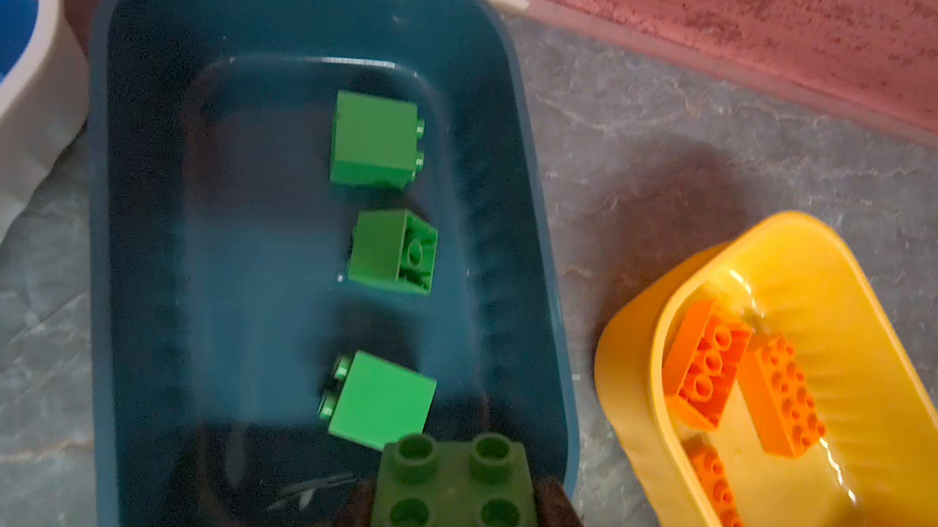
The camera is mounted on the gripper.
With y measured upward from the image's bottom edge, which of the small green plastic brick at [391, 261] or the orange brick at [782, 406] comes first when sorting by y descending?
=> The small green plastic brick
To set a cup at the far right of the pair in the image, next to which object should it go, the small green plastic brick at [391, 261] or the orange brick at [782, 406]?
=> The orange brick
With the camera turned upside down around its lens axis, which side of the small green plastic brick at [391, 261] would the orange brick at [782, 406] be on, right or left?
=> Left
